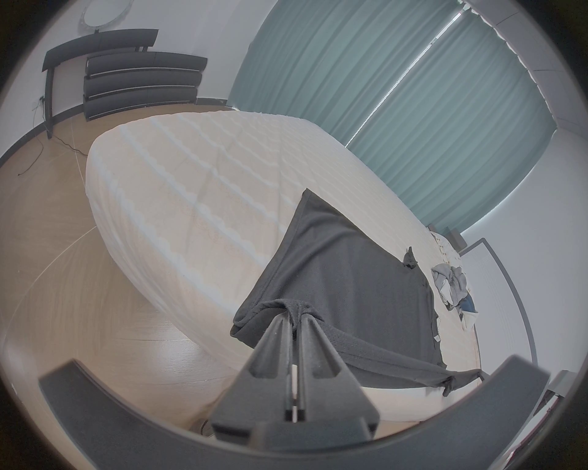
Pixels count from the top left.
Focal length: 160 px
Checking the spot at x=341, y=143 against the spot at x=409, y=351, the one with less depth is the spot at x=409, y=351.
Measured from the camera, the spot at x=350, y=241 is thirty-five centimetres away.
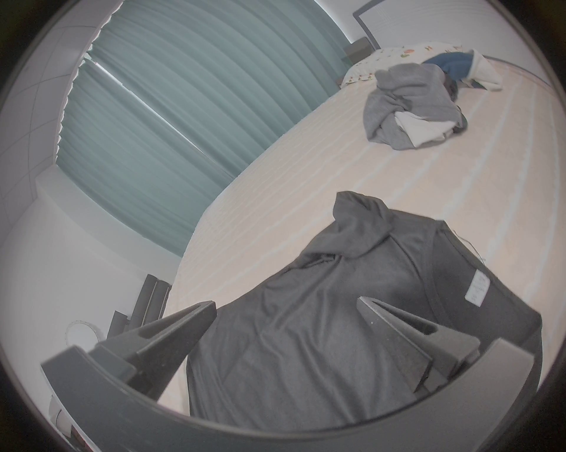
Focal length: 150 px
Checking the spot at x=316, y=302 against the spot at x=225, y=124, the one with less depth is the spot at x=316, y=302.
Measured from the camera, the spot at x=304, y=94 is one hundred six centimetres away.
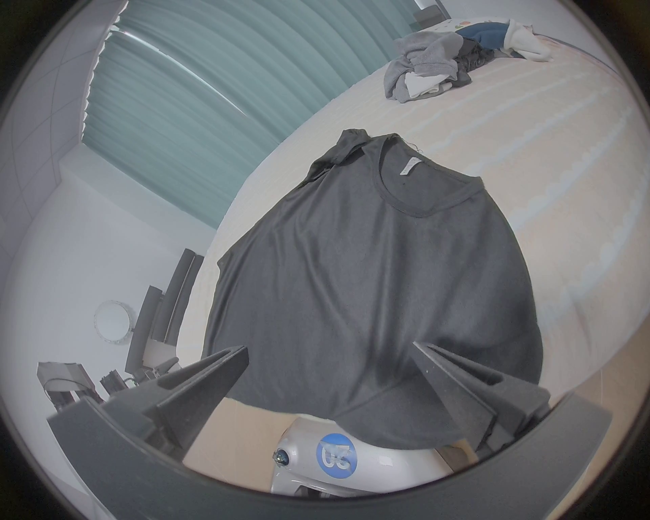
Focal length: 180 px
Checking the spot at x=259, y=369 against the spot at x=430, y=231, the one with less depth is the spot at x=430, y=231.
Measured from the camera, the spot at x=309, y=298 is twenty-two centimetres away.
